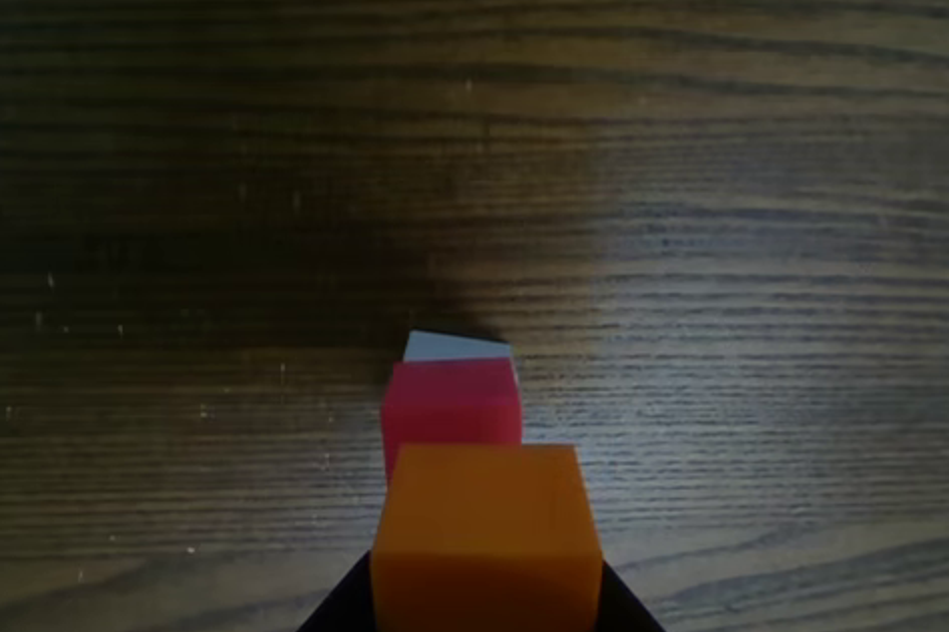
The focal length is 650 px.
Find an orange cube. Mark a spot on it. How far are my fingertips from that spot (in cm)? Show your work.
Where the fingertips would meet: pixel (477, 591), depth: about 9.6 cm
Orange cube: pixel (486, 546), depth: about 7.7 cm
Ahead = object depth - fingertip depth = 7.7 - 9.6 = -1.9 cm
Right of the fingertips: about 0.1 cm
Down from the fingertips: about -1.3 cm
Distance = sqrt(ahead^2 + right^2 + down^2) = sqrt((-1.9)^2 + 0.1^2 + (-1.3)^2) = 2.3 cm
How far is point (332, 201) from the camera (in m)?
0.16
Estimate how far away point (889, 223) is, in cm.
16.3
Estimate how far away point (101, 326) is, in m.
0.16
